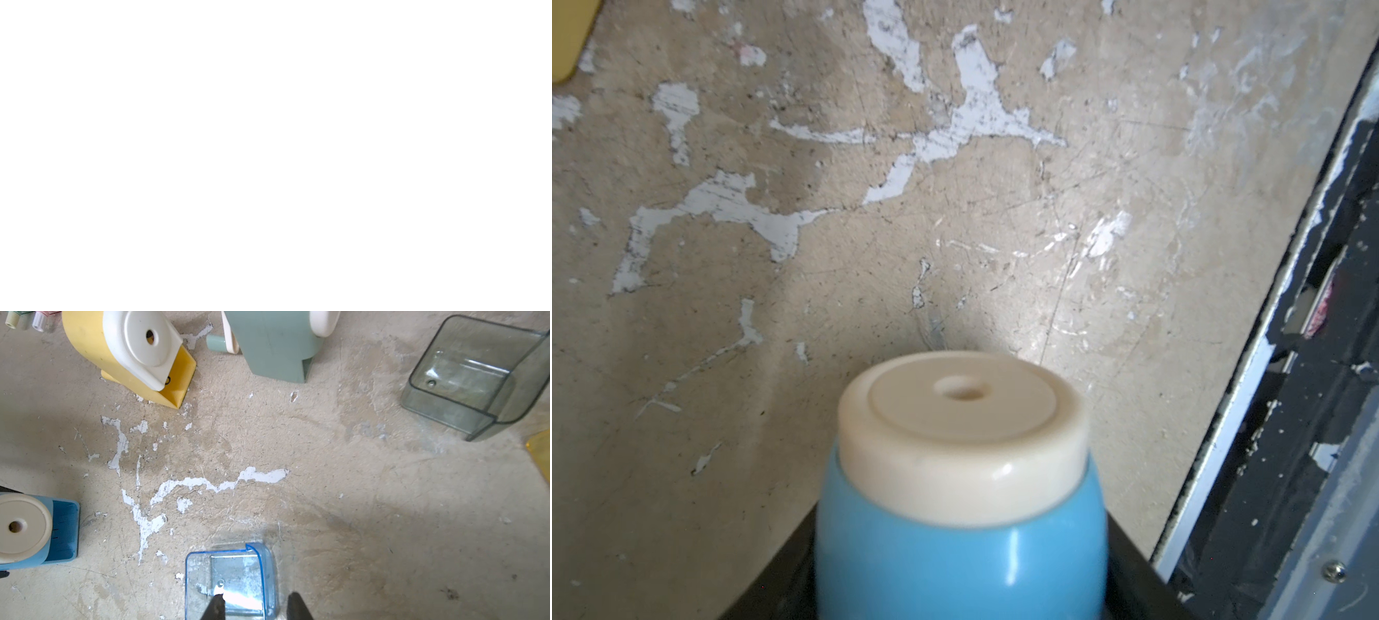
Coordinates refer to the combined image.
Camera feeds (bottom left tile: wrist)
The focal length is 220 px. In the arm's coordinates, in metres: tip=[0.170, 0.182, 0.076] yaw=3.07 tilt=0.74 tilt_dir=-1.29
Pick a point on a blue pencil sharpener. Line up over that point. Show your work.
Blue pencil sharpener: pixel (4, 527)
Where the gripper would land: (284, 576)
Offset right in the picture ≈ -0.192 m
Offset up in the picture ≈ 0.030 m
Picture right, in the arm's axes = (cos(yaw), sin(yaw)) = (cos(3.07), sin(3.07)) = (-0.997, 0.072)
Picture up, in the arm's axes = (-sin(yaw), cos(yaw)) = (-0.072, -0.997)
Move = offset right × picture right + offset up × picture up = -0.192 × (-0.997, 0.072) + 0.030 × (-0.072, -0.997) = (0.189, -0.044) m
Target = tip + move = (0.170, 0.182) + (0.189, -0.044) = (0.359, 0.138) m
Distance to move = √(0.189² + (-0.044)²) = 0.194 m
Lined up already (within 0.02 m)? 0.194 ≥ 0.02, so no
